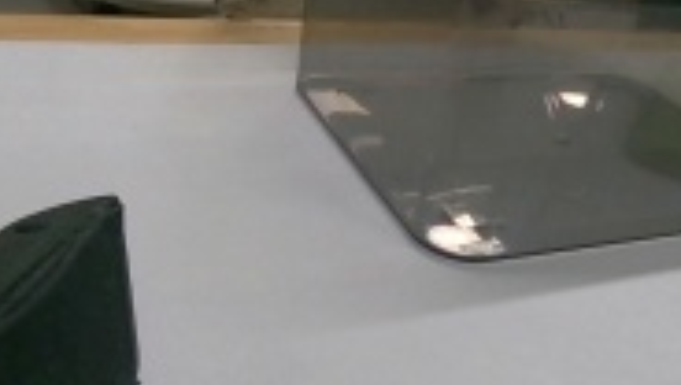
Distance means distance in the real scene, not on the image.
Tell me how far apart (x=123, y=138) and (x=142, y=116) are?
2.2 cm

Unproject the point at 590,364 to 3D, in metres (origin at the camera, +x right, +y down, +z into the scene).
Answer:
(0.078, 0.054, 0.245)

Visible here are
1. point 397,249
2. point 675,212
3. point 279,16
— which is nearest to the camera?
point 397,249

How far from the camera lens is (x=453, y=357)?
23.9 cm

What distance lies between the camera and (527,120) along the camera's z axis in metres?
0.258

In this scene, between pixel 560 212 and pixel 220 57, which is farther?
pixel 220 57

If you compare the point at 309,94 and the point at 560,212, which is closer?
the point at 560,212

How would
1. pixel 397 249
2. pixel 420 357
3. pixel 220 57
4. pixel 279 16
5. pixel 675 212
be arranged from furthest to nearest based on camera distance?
pixel 279 16, pixel 220 57, pixel 675 212, pixel 397 249, pixel 420 357

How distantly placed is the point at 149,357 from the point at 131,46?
22.8 cm

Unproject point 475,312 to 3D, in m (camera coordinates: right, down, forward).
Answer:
(0.045, 0.039, 0.260)

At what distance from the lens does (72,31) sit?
473 mm

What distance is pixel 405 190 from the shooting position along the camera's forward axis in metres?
0.291

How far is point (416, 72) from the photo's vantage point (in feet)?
0.902

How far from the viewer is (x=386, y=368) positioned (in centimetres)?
23.1

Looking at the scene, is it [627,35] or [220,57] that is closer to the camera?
[627,35]

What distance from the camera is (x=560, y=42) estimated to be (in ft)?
0.803

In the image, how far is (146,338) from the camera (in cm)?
23.0

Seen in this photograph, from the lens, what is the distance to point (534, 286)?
0.908 feet

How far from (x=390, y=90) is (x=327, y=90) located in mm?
62

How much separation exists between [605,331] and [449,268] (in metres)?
0.057

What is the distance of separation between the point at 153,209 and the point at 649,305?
178 millimetres

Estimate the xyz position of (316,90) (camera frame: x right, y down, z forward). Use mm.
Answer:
(-10, -46, 364)
